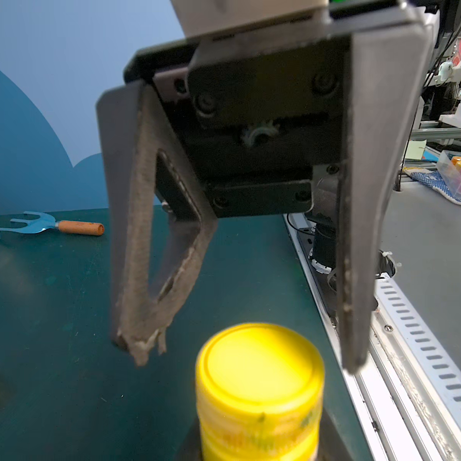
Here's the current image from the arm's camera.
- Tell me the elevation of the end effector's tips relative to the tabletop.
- 17.1 cm
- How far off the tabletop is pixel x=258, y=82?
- 26.0 cm
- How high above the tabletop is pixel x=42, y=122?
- 15.8 cm
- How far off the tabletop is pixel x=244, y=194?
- 21.7 cm
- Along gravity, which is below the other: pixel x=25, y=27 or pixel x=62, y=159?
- pixel x=62, y=159
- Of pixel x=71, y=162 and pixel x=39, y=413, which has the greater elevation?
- pixel x=71, y=162
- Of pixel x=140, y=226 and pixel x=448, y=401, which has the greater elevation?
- pixel x=140, y=226
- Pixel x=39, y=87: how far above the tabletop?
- 21.1 cm
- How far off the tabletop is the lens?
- 26.7 cm
